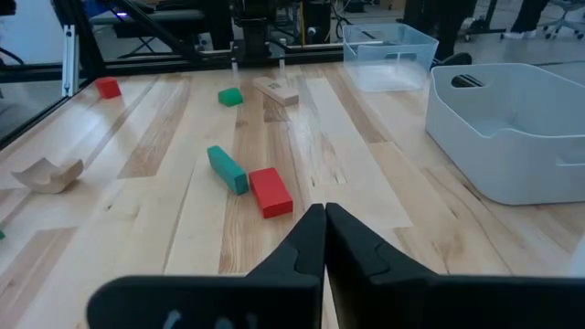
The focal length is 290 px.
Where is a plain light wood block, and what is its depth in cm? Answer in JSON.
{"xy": [46, 177], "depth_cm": 31.8}
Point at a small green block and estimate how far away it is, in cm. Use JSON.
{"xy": [230, 99], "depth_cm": 50.7}
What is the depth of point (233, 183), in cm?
31.1
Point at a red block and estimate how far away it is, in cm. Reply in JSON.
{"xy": [267, 185], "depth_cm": 30.5}
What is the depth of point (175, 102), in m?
0.528
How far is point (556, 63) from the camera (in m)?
3.511
